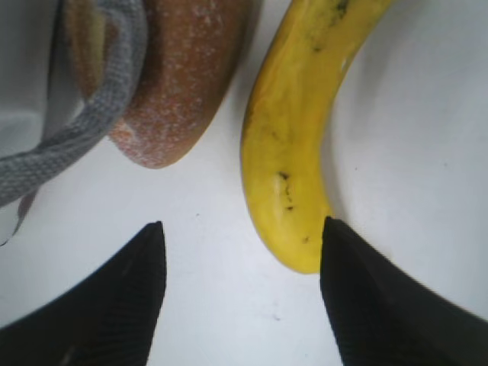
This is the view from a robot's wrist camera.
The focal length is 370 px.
Input: Gripper-to-bread at pixel column 190, row 75 alignment offset, please. (in cm) Number only. Positive means right and up.
Output: (-1.9, +4.6)
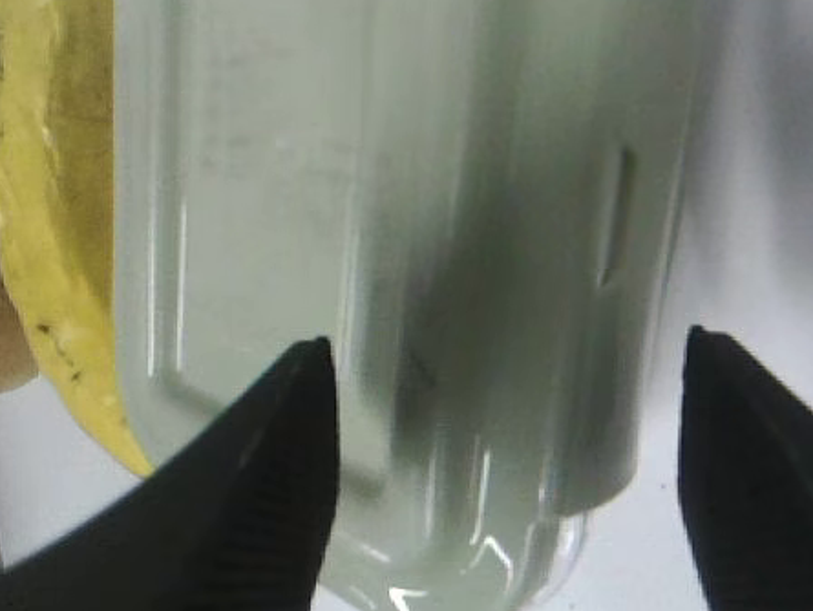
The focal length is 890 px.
Input: Gripper-to-lunch box at pixel column 401, row 167 alignment offset, please. (in cm) Number only. Use signs: + is right and up.
Output: (-1.5, +2.5)
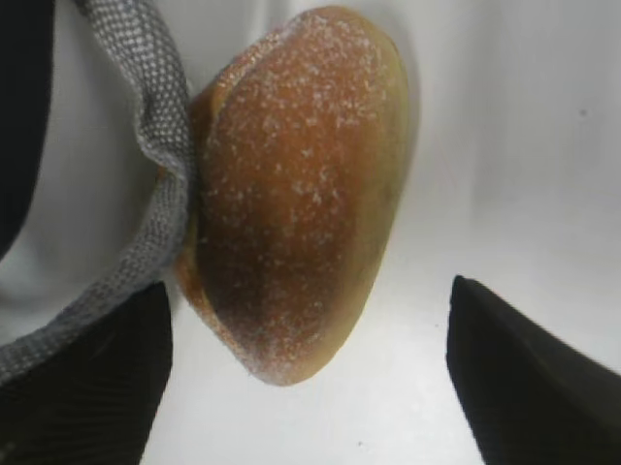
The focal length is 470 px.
Input: Gripper-to-bread at pixel column 291, row 194 alignment offset, please. (in cm) Number only. Count right and up as positive.
Output: (-0.4, +2.7)
